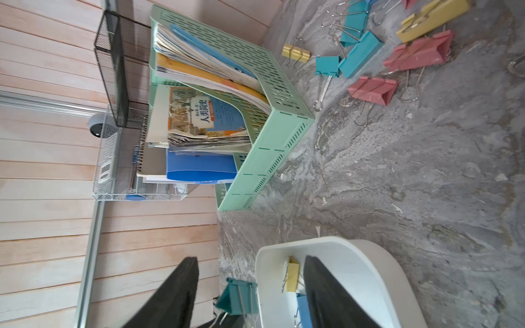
Q: Report the distance the pink clip at (376, 89) lies ahead of the fingertips along the gripper's heading. Measure in centimeters.
A: ~17.8 cm.
Q: How far off are the gripper fingertips from the green organizer at (276, 131)? Measure in centimeters.
A: ~25.4 cm.
Q: What advance is still needed to bring the fingertips level with the yellow clip at (442, 10)? Measure in centimeters.
A: ~16.1 cm.
Q: What's the lateral misalignment of the pink clip at (376, 89) relative to the jaws? Measure in centimeters.
A: Right by 15.1 cm.
